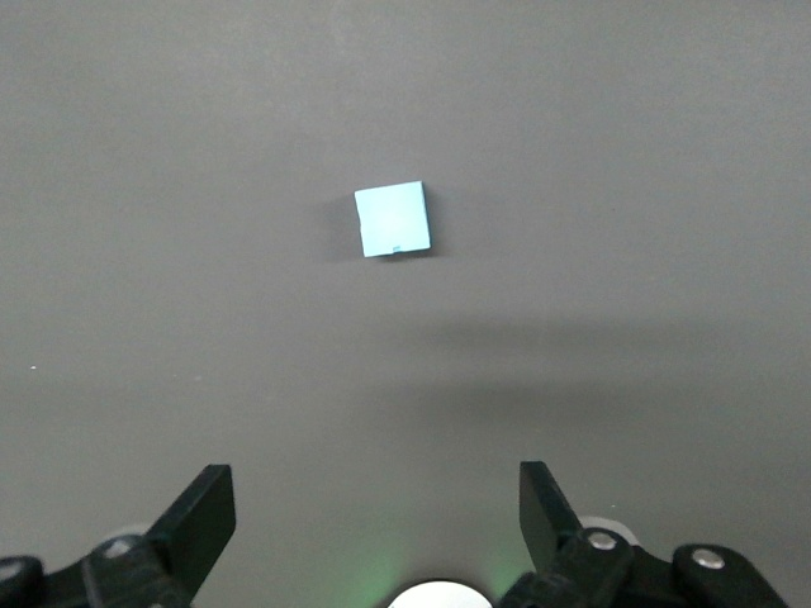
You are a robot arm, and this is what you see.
the blue block grip opening = 6.1 cm
distance from camera to the blue block = 44.4 cm
